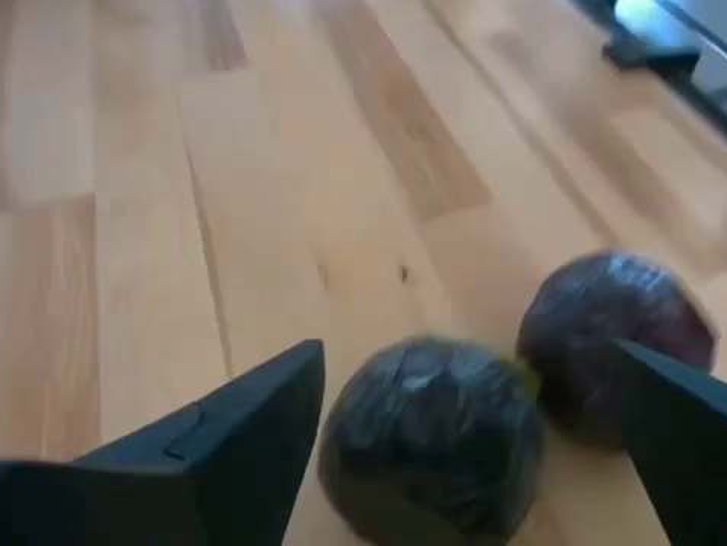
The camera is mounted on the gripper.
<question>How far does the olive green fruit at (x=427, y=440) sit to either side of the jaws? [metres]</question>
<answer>0.011 m to the left</answer>
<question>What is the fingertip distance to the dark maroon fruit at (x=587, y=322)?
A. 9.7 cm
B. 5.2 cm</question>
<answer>B. 5.2 cm</answer>
